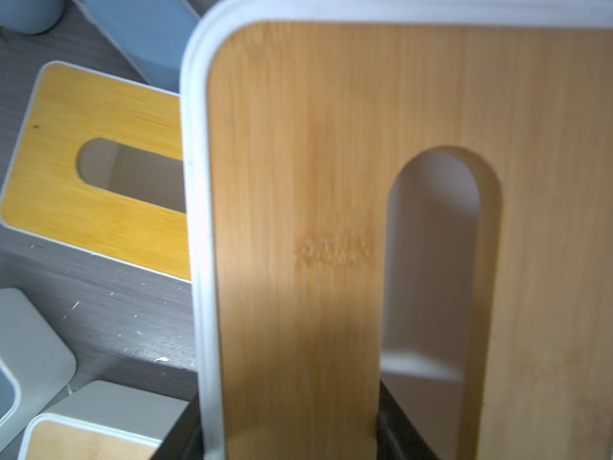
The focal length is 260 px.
Point (89, 48) sits 29.9 cm from the camera.
The distance between the lens and point (272, 368) is 6.1 cm.
The range from the camera to point (547, 232) is 6.7 cm.
